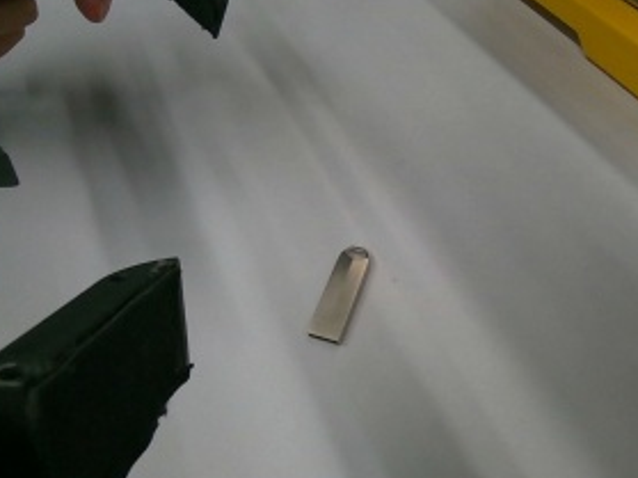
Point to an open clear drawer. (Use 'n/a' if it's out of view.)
n/a
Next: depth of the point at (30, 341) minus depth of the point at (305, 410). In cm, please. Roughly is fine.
About -10 cm.
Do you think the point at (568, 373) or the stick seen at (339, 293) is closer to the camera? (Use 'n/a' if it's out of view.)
The point at (568, 373).
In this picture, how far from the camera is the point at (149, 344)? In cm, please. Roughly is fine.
About 8 cm.
